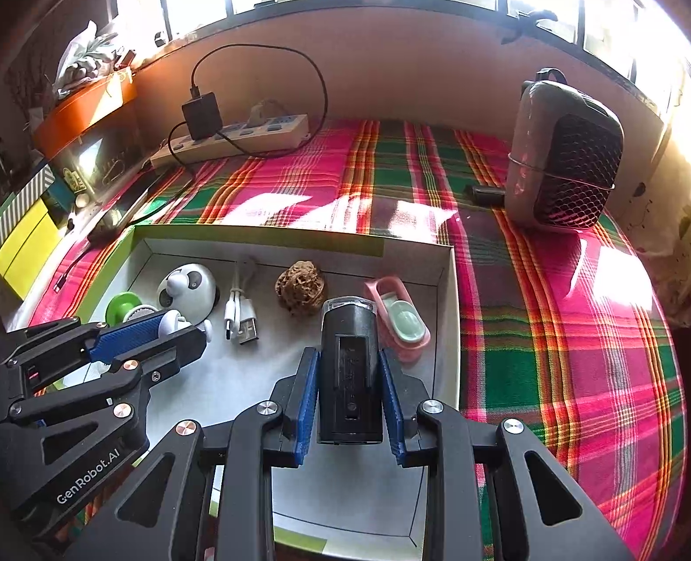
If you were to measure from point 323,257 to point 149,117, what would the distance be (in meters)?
0.552

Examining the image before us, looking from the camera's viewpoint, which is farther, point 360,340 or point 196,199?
point 196,199

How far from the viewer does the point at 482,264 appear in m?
0.174

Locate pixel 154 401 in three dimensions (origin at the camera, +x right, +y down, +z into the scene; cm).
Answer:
(-11.5, 7.2, 12.0)

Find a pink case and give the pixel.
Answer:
(398, 319)

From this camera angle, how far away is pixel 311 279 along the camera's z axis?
138 mm

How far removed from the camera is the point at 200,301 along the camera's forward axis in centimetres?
14.8

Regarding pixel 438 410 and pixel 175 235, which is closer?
pixel 438 410

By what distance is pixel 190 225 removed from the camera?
16.2 cm

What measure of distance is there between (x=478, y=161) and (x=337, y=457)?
32.8 cm

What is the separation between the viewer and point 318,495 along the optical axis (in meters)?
0.093

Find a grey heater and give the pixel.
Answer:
(568, 169)

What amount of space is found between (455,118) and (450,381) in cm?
39.7

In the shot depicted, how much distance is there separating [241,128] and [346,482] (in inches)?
15.93

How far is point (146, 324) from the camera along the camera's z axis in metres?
0.116

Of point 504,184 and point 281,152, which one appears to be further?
point 281,152

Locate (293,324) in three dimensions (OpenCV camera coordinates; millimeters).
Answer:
(-29, 25, 149)

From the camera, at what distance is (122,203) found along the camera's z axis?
0.842 feet

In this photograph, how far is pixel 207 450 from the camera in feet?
0.198
